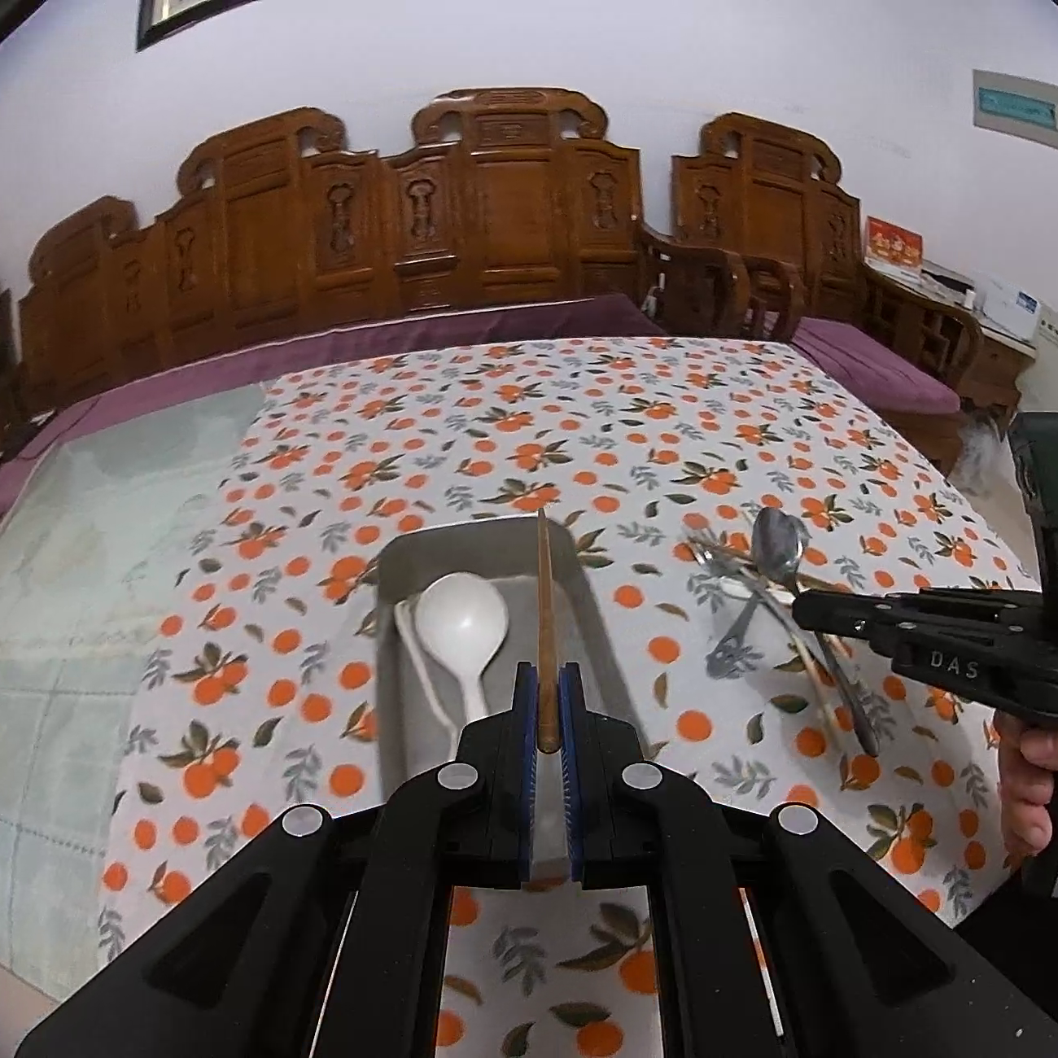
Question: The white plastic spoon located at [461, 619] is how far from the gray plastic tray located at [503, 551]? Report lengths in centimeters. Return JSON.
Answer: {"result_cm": 5.8}

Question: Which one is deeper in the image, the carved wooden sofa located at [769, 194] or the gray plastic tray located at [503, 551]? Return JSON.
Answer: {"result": "carved wooden sofa"}

